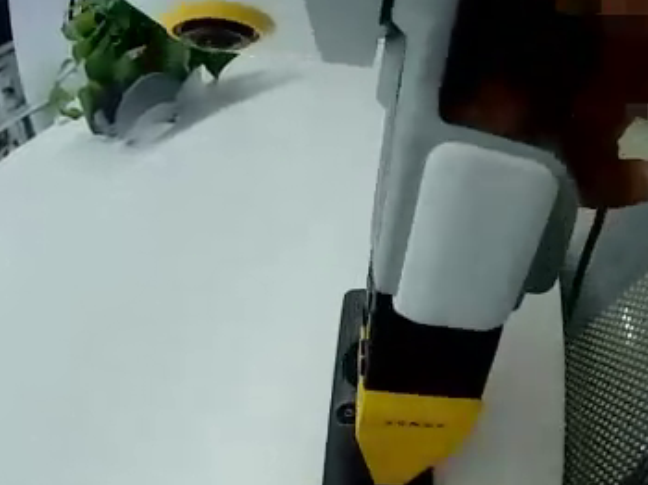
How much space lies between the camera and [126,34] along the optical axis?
0.475 metres

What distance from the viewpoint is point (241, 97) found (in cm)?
60.6

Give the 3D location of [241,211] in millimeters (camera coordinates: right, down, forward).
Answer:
(-61, -24, 286)

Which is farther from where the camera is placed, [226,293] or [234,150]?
[234,150]

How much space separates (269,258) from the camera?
0.776 ft

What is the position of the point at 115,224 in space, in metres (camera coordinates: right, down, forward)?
(-0.178, -0.023, 0.301)

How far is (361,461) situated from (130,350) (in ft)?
0.465

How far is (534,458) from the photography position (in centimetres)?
11.6

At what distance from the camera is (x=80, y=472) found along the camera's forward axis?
0.128 metres

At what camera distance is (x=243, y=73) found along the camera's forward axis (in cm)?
81.3

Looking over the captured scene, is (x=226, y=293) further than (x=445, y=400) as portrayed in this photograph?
Yes

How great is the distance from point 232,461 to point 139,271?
156 mm

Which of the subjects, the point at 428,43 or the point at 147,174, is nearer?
the point at 428,43

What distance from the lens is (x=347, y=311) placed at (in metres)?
0.168

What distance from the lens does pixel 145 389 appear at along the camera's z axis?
0.539ft

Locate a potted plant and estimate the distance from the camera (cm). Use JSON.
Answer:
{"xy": [119, 63], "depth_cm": 48.8}

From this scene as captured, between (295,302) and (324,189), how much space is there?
0.405 ft

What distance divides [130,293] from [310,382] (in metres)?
0.137
